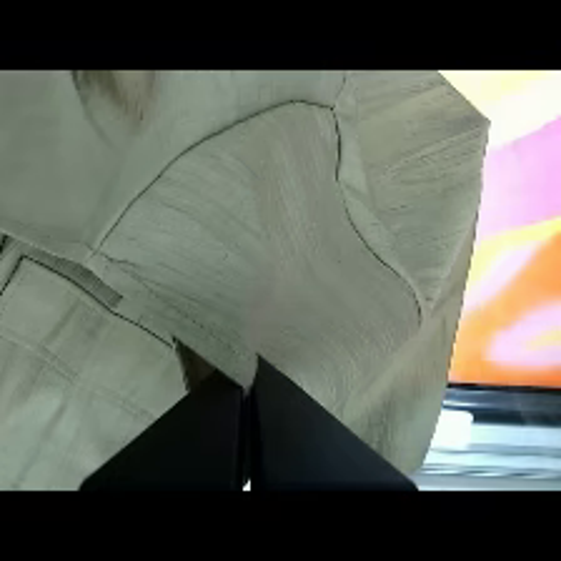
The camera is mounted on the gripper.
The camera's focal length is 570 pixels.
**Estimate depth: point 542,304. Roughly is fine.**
The camera sees point 542,304 at a depth of 33 cm.

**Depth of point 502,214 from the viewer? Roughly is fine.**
The estimated depth of point 502,214 from the camera is 32 cm.

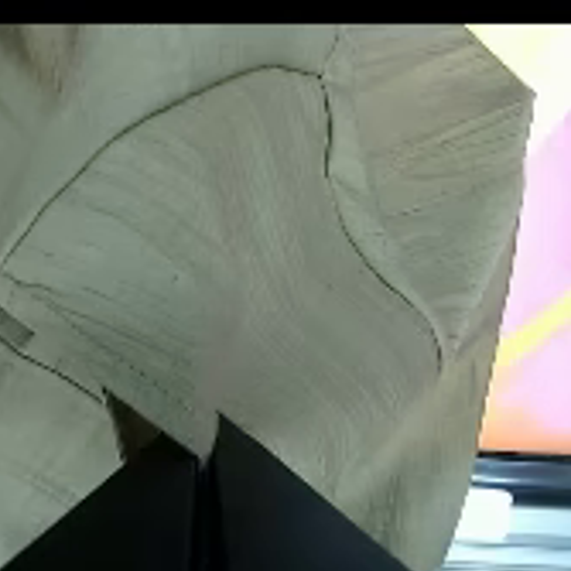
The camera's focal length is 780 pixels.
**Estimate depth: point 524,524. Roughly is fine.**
The camera sees point 524,524 at a depth of 37 cm.

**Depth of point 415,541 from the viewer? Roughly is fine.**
The estimated depth of point 415,541 from the camera is 36 cm.

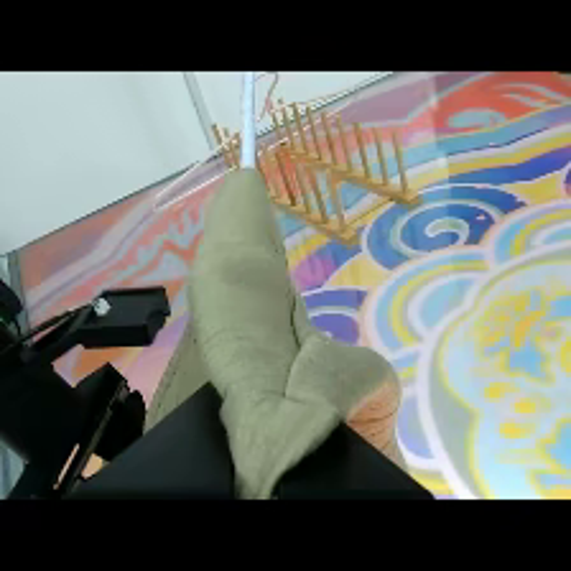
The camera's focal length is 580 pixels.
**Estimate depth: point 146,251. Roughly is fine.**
The camera sees point 146,251 at a depth of 93 cm.

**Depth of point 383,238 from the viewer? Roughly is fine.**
The estimated depth of point 383,238 from the camera is 74 cm.

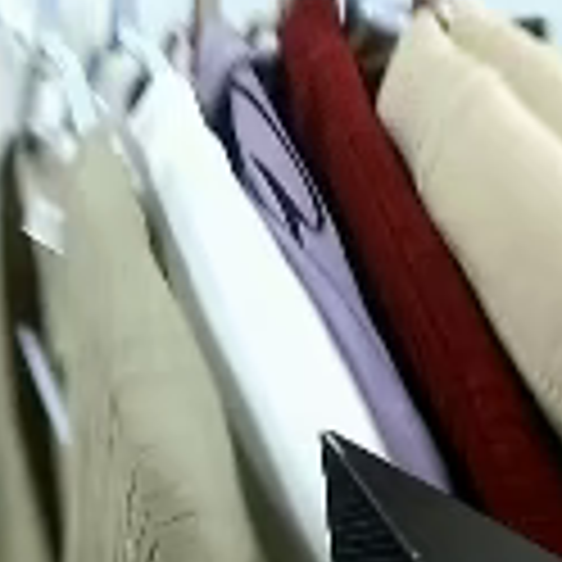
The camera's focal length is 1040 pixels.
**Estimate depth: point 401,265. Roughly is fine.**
The camera sees point 401,265 at a depth of 31 cm.

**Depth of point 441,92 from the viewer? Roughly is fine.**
The estimated depth of point 441,92 from the camera is 31 cm.

